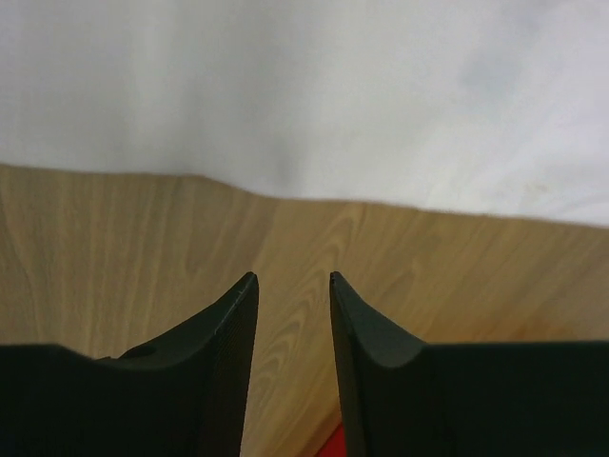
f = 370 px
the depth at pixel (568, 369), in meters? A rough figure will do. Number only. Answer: 0.03
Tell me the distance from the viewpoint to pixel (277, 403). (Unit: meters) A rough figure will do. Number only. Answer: 0.32
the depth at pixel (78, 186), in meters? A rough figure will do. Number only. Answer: 0.15
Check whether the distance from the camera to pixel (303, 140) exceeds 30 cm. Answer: no
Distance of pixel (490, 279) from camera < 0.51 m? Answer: yes
